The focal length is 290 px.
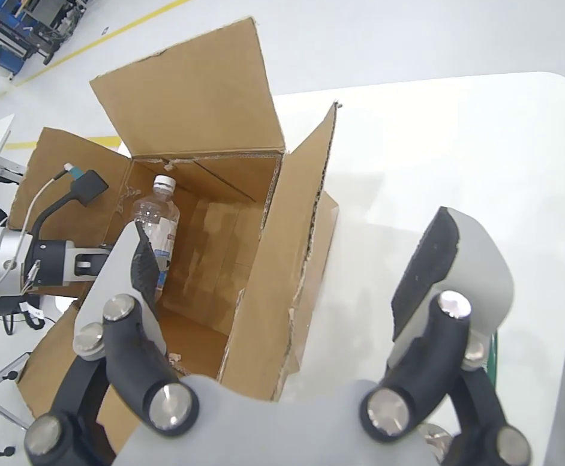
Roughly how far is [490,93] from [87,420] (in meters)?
0.477

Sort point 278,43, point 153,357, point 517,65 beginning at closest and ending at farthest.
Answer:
1. point 153,357
2. point 517,65
3. point 278,43

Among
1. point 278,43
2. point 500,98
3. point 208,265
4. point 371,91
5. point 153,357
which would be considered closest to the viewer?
point 153,357

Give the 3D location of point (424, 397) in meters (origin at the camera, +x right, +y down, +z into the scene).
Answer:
(0.031, 0.037, 0.064)

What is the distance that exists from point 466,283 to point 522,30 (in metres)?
1.391

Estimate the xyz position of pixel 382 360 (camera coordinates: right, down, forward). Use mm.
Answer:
(115, 149, 341)

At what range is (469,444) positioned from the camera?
69 mm

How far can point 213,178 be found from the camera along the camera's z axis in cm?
43.6

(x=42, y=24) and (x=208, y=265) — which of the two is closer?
(x=208, y=265)

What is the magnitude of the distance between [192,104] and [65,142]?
0.700 feet

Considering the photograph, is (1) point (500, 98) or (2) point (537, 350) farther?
(1) point (500, 98)

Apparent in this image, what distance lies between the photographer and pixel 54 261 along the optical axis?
0.331m

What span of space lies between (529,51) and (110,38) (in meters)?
3.803

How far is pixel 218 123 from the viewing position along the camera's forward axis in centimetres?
32.2

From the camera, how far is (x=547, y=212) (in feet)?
0.942

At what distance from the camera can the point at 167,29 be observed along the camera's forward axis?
7.606 feet

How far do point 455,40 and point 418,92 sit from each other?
3.195ft

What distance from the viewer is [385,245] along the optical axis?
37.1 centimetres

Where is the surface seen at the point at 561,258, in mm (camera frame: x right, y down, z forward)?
(283, 27, 273)

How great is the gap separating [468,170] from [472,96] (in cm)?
10.8

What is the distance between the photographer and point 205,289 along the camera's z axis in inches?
19.85

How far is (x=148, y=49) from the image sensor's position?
2.375 meters

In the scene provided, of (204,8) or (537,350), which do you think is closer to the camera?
(537,350)
